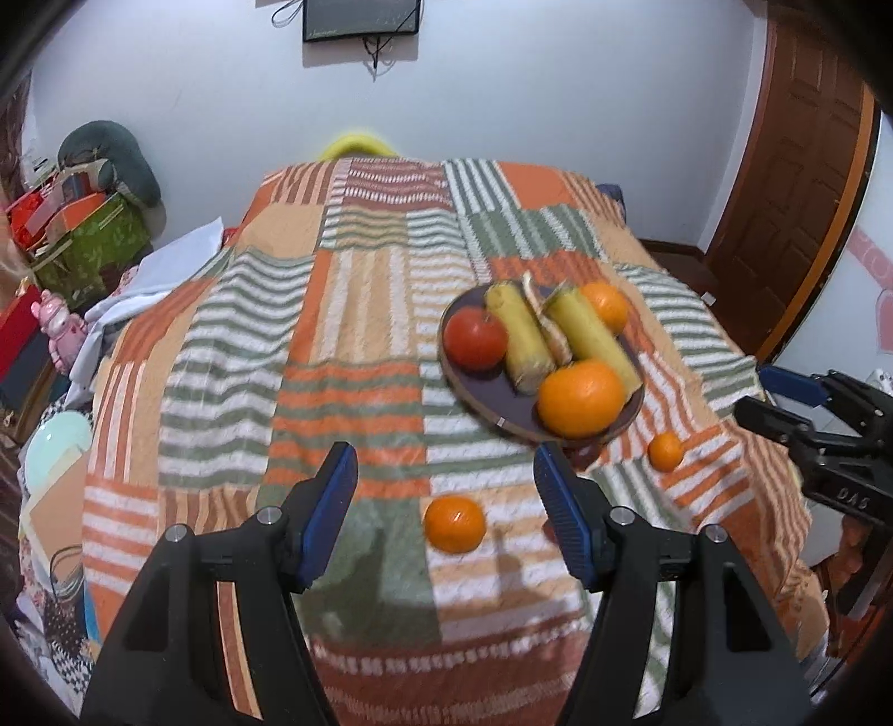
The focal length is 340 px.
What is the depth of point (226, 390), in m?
0.235
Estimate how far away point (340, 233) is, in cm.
42.0
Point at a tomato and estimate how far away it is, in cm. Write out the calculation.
Location: (475, 339)
Edges: (448, 321), (502, 358)
Apparent size = sqrt((502 - 448)^2 + (358 - 321)^2) = 65 px
True size ≈ 5.0 cm
Distance from the camera = focal length * true size / apparent size = 340 * 5.0 / 65 = 26.2 cm
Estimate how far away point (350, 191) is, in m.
0.470
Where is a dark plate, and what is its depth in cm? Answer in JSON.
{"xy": [491, 394], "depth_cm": 26.1}
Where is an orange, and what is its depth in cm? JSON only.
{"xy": [581, 399], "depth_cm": 21.3}
